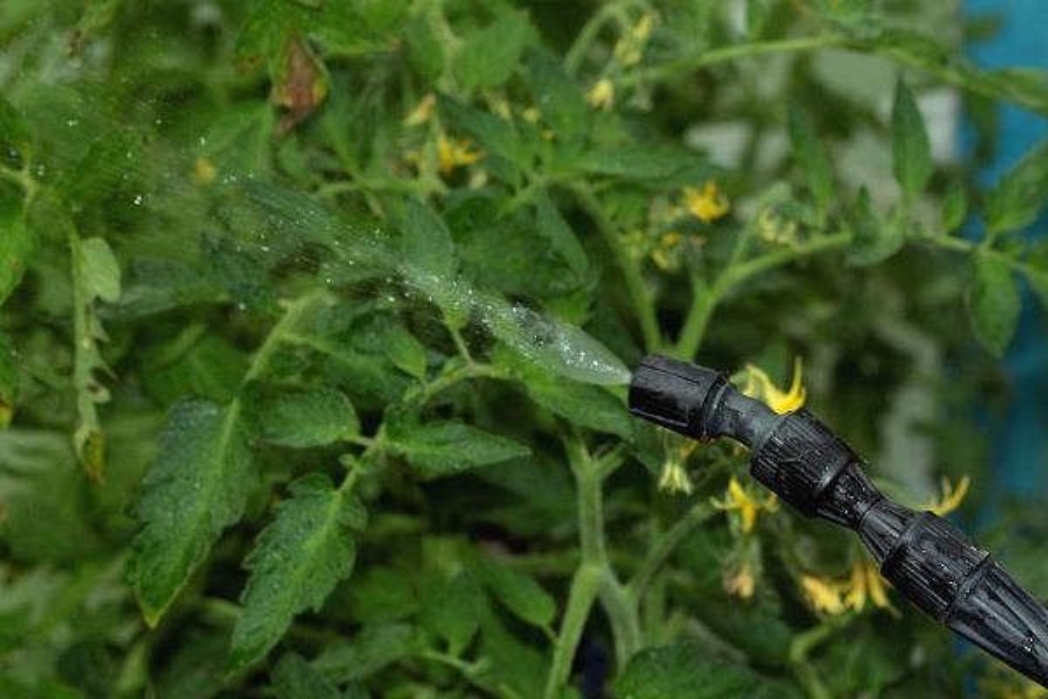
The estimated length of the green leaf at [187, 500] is 6.9 centimeters.
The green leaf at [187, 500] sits 78.6 centimeters from the camera.
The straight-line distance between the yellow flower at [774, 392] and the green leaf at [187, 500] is 18.6 centimeters.
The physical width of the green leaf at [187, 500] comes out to 3.1 centimeters.
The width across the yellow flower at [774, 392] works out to 1.9 centimeters.
